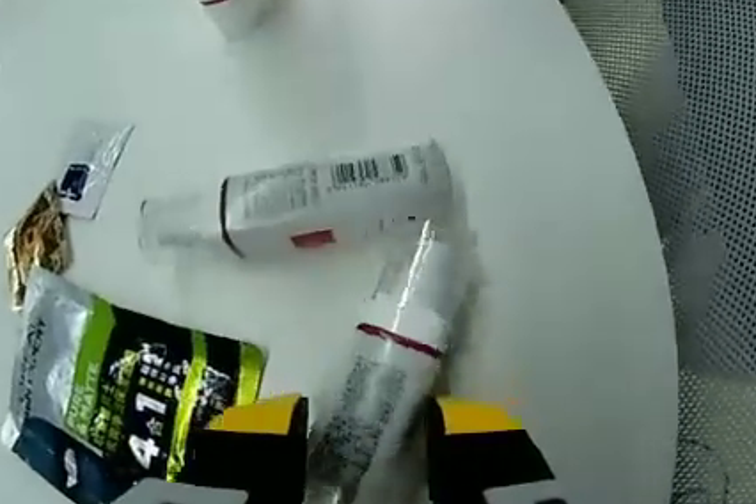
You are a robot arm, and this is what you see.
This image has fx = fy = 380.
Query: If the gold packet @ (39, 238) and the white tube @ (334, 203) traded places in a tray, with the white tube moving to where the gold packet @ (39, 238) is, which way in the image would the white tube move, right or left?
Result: Left
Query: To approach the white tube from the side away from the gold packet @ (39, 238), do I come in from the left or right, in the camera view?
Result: Right
